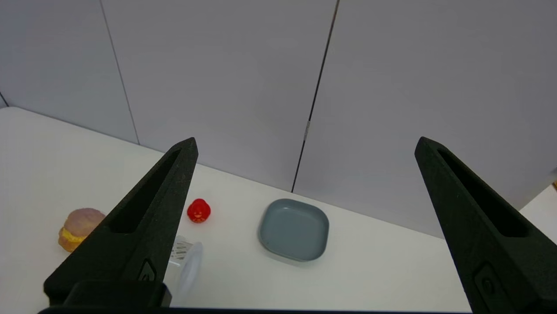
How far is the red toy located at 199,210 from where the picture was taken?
22.5 inches
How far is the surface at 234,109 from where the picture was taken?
22.7 inches
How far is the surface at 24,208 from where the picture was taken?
22.1 inches
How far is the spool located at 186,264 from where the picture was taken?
17.0 inches
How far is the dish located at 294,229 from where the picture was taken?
23.6 inches
